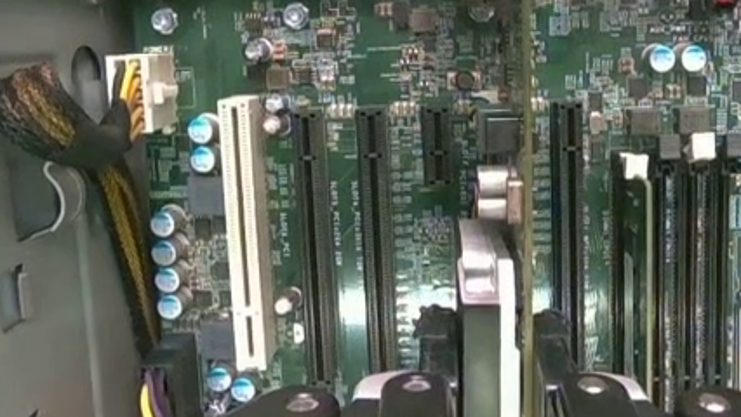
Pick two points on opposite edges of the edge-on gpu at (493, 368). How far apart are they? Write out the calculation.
Real size ≈ 1.2 cm
Edges: (461, 369), (518, 368)
Apparent size = √((518 − 461)² + (369 − 368)²) = 57 px
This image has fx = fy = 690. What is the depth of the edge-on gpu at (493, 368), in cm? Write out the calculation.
Depth = focal length × real size / apparent size = 690 × 1.2 / 57 = 14.5 cm
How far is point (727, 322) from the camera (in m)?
0.226
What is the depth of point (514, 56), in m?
0.218
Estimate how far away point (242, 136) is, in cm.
20.8
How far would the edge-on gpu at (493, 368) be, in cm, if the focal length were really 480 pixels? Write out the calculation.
Depth = focal length × real size / apparent size = 480 × 1.2 / 57 = 10.1 cm
